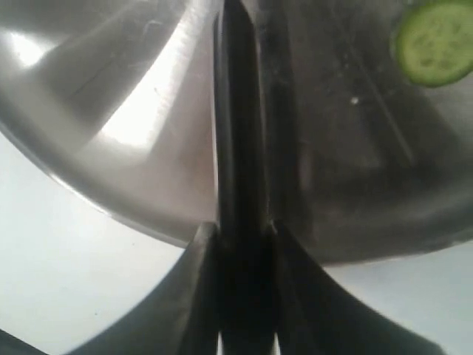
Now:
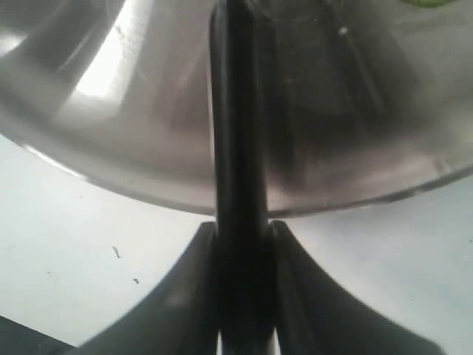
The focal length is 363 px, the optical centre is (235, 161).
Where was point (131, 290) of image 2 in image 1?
hidden
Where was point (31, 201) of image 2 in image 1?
[87, 249]
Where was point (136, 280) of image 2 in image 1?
hidden
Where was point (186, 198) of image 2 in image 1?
hidden
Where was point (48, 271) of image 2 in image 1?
[95, 315]
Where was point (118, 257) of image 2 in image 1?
hidden
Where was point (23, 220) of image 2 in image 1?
[78, 266]
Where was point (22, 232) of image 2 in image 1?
[76, 277]
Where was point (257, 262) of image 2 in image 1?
moved
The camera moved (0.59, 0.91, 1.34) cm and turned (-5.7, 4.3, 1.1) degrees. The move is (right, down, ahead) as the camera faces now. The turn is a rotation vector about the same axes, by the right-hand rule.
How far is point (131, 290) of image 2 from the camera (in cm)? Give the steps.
Match in image 1: hidden, so can't triangulate
Depth by eye ≈ 18.4 cm
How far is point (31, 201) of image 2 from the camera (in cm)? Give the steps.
Match in image 1: (87, 249)
Lens distortion: small
Without the rotation = (87, 249) rotated by (5.7, -4.3, -1.1) degrees = (59, 217)
Disparity in x = 59 - 31 = 28 px
Pixels from centre = 59 - 235 = -176 px
Depth = (focal length × move right - pixels from centre × move ahead) / disparity = (363 × 0.59 - (-176) × 1.34) / 28 = (214.17 - (-235.84)) / 28 = 450.01 / 28 = 16.1 cm
